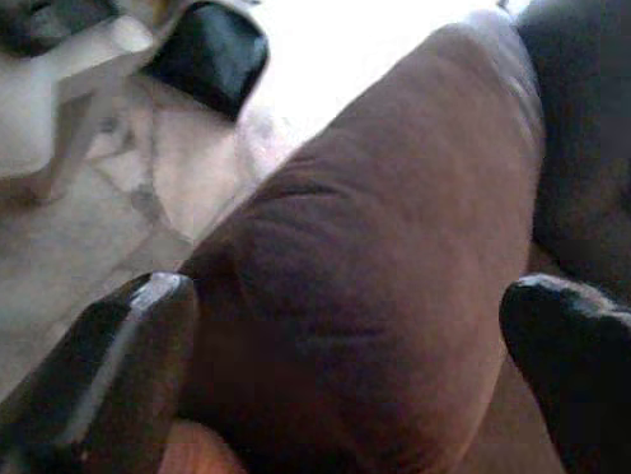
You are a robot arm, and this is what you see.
camera to pixel (x=378, y=410) longer than camera to pixel (x=176, y=215)? Yes or no?
=> No
From where this photo was taken, how far away is pixel (x=538, y=0)?
=> 26.8in from the camera.
Give me the range from the camera to pixel (x=340, y=187).
=> Pixel (x=340, y=187) sits about 13.2in away.
So how far away from us is pixel (x=326, y=240) in this picture?
=> Maybe 12.2in.
Give an estimate of the distance between pixel (x=241, y=249) and pixel (x=340, y=187).
=> Just about 3.0in.
How far into the scene is pixel (x=241, y=249), counting from the camera?
=> About 13.0in from the camera.
Range to pixel (x=379, y=436)?
=> 12.9in from the camera.
